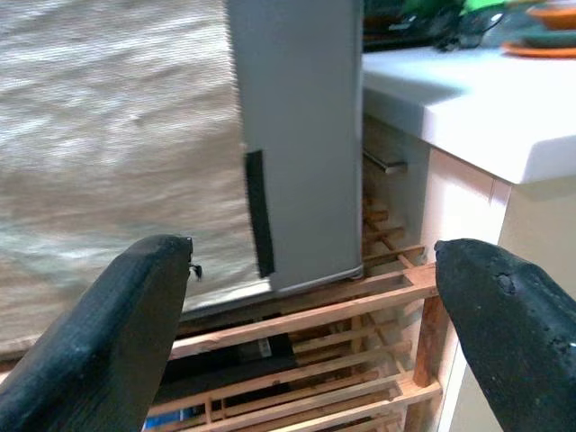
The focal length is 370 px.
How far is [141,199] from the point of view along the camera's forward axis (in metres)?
0.273

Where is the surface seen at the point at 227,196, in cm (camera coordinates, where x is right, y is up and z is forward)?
(-4.8, 1.2, 29.0)

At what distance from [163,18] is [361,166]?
0.614 ft

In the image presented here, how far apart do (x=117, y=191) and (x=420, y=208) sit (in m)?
0.336

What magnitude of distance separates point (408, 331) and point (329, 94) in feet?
1.120

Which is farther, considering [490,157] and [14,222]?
[490,157]

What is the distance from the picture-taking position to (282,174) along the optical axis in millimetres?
295

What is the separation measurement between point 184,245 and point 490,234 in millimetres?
336

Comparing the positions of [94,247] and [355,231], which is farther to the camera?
[355,231]

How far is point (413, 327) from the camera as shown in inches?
18.08

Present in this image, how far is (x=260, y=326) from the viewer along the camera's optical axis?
1.140 ft

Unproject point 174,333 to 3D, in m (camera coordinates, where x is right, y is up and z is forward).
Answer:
(-0.027, -0.029, 0.087)

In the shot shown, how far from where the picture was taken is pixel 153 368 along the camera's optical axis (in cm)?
7.3

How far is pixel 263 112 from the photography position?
268 mm

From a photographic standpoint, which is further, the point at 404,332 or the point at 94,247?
the point at 404,332

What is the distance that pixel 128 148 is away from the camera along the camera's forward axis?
0.253 meters

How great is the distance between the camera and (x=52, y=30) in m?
0.214

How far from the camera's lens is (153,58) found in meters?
0.232

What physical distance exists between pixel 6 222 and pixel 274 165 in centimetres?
19.9

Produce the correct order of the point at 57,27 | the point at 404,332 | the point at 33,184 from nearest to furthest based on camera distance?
the point at 57,27 → the point at 33,184 → the point at 404,332

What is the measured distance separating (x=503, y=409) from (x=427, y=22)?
0.980 metres

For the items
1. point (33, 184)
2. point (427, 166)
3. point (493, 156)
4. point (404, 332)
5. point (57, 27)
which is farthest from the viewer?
point (404, 332)

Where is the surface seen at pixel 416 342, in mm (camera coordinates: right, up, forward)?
(160, -164, 455)
